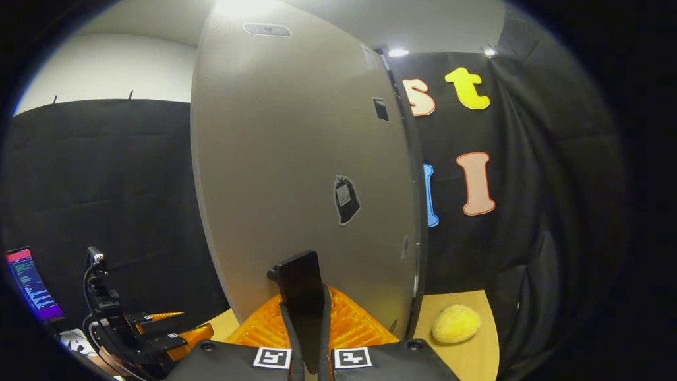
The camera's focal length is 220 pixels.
From the cabinet door at pixel x=295, y=171, how far is the point at x=451, y=85? Use mm. Roughly is fine. Write numbers in words. Answer: One thousand thirty millimetres.
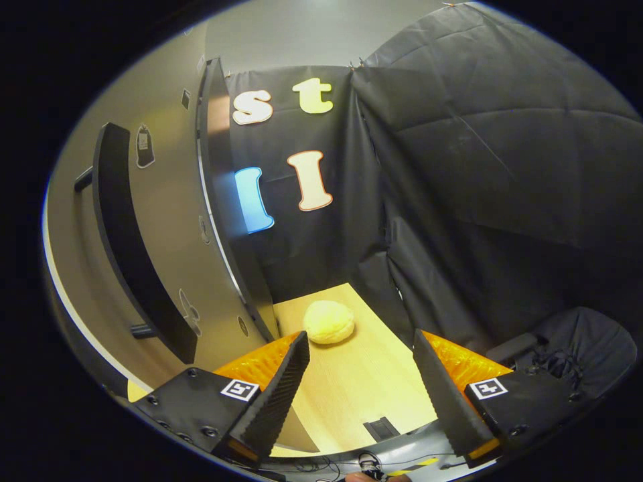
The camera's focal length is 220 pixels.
From the point at x=341, y=156, how far is the point at x=404, y=237? Use mm. Roughly is fine. Write numbers in words. Answer: Five hundred fourteen millimetres.
